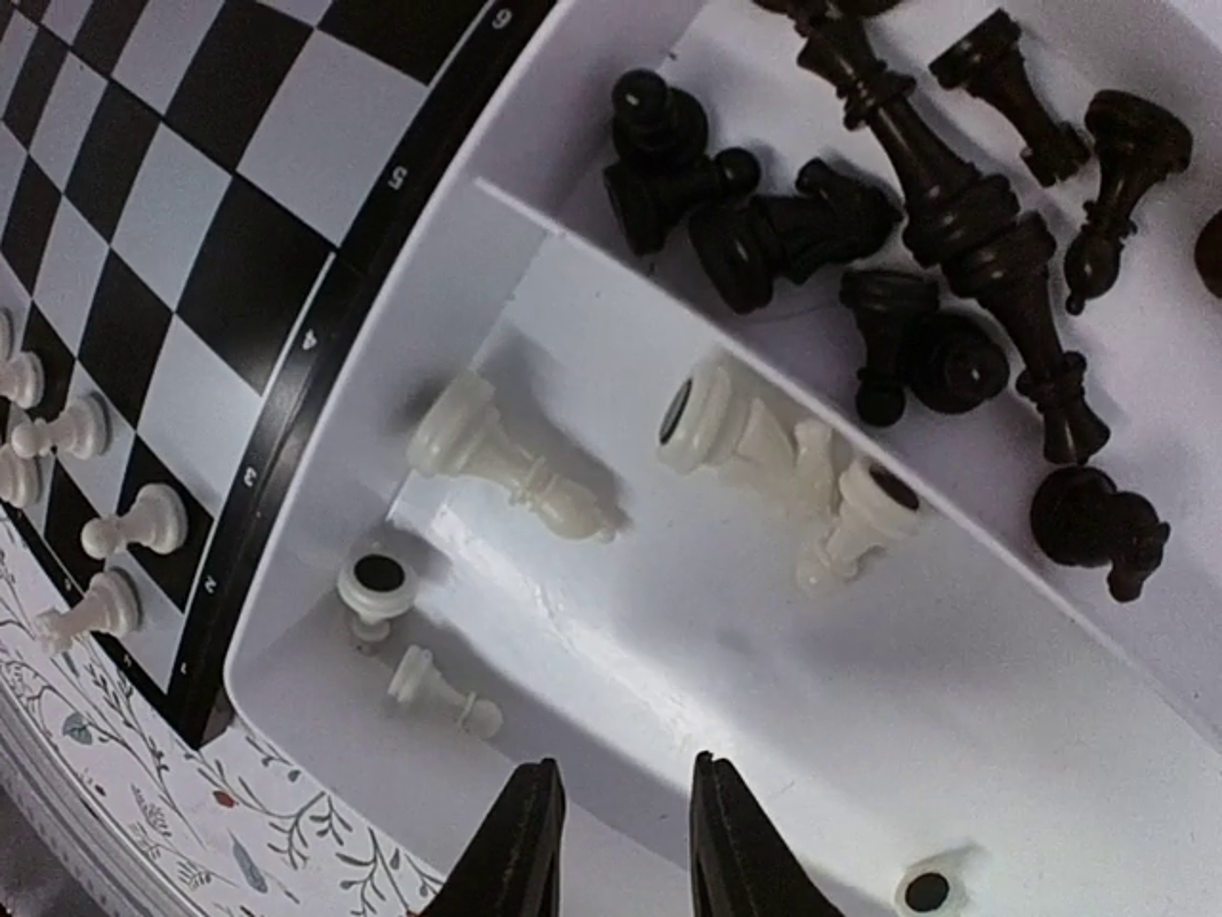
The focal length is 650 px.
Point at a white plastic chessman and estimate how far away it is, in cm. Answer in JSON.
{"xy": [461, 438], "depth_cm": 10.2}
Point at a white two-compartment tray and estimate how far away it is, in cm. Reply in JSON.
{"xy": [961, 702], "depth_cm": 10.7}
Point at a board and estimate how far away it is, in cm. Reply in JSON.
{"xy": [222, 167], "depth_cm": 10.5}
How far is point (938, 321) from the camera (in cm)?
9.0
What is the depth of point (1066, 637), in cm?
9.9
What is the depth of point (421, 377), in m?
0.102
